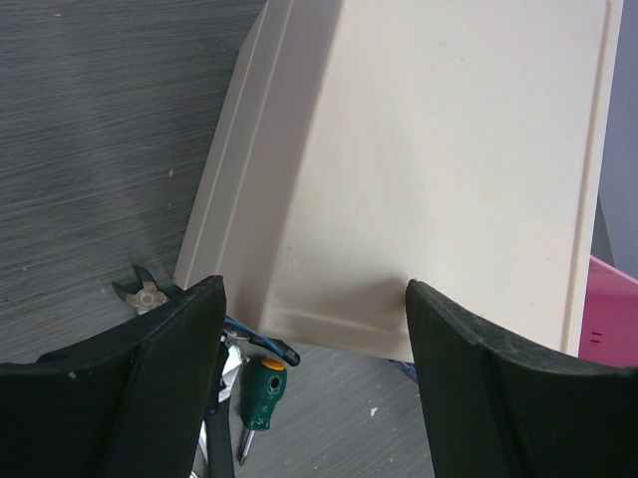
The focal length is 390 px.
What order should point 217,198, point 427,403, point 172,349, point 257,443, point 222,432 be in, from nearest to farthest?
point 172,349, point 427,403, point 217,198, point 222,432, point 257,443

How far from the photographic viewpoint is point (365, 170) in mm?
143

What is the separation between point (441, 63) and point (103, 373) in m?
0.164

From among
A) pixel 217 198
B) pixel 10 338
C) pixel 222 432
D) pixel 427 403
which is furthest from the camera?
pixel 222 432

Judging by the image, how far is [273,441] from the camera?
0.373 meters

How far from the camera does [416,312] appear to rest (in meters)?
0.129

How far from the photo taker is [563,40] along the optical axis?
207 mm

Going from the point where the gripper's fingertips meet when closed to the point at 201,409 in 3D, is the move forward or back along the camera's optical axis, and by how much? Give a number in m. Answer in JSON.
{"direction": "back", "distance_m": 0.030}

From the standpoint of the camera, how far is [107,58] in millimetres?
317

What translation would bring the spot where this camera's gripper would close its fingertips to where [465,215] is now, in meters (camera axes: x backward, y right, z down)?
(-0.016, 0.064, -0.027)

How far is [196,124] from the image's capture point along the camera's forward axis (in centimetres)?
34.8

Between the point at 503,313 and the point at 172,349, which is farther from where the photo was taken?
the point at 503,313

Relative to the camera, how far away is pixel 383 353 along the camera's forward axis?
0.143m

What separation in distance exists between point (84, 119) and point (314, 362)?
29.8 cm

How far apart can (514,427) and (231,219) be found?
5.94 inches

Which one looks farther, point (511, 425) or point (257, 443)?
point (257, 443)

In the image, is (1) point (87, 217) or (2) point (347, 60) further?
(1) point (87, 217)

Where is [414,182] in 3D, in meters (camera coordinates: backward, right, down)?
(-0.153, 0.037, -0.023)

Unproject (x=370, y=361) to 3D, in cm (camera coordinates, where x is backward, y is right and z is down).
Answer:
(-42.5, 5.6, 13.2)

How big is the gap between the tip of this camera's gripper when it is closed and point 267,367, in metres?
0.223

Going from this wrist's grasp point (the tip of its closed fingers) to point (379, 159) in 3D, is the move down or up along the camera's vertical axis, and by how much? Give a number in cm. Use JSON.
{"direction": "up", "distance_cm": 4.7}

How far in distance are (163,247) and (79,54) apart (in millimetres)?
167

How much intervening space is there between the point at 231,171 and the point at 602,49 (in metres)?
0.223

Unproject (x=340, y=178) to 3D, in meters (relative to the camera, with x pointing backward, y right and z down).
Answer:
(-0.138, 0.007, -0.022)

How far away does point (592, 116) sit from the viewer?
213mm

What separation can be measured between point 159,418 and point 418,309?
0.081m

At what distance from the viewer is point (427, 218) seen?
0.155m
